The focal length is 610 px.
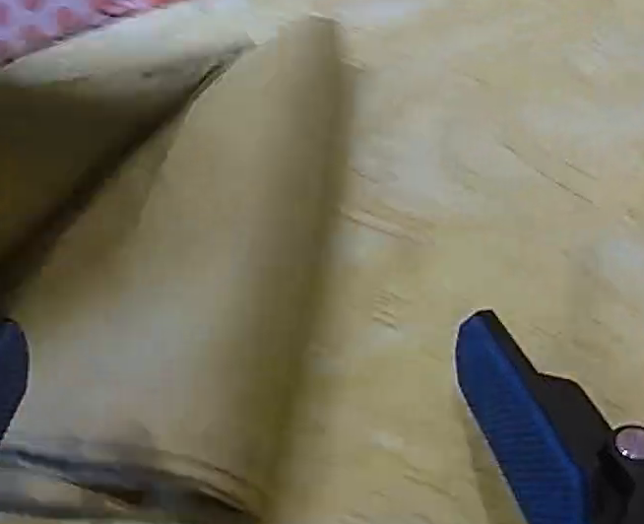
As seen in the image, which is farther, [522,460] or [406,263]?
[406,263]

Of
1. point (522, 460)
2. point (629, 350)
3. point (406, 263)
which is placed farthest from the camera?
point (406, 263)

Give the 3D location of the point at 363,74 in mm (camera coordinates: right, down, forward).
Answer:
(18, -77, 243)

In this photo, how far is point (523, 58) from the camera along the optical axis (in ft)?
0.694

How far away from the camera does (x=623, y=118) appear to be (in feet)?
0.560

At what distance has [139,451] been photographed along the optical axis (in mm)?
129

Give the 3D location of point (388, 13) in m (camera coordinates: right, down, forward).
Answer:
(0.034, -0.119, 0.275)

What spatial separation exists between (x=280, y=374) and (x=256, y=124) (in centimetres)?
9.1

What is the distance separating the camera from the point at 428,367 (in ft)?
0.465

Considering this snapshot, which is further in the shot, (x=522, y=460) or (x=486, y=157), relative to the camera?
(x=486, y=157)

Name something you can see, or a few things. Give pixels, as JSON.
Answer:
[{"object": "beige pants", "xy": [188, 211]}]

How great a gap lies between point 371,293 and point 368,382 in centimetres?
2.9

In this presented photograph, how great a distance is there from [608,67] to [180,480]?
0.609ft

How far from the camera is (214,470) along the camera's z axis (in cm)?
12.4

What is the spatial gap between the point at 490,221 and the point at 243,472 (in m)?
0.094

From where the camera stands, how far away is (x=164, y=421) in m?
0.133

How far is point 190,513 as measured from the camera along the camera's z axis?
13.7 centimetres

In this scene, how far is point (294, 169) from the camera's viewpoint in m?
0.190
